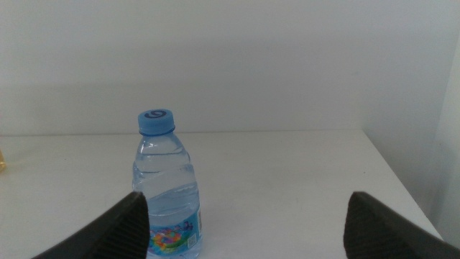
**Question:** how far sideways is the bottle at (163, 173) from the tool tip
No need to be exact. Tell me briefly.
**Answer:** Probably 7 centimetres to the left.

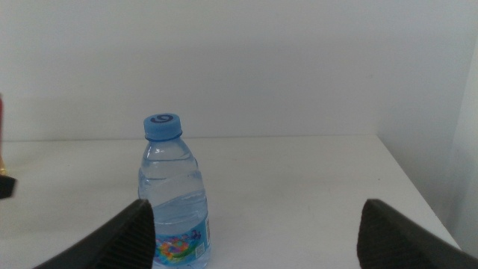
**Question:** how far sideways is the bottle at (169, 186) from the tool tip
No need to be exact. Tell me briefly.
**Answer:** Probably 7 centimetres to the left.

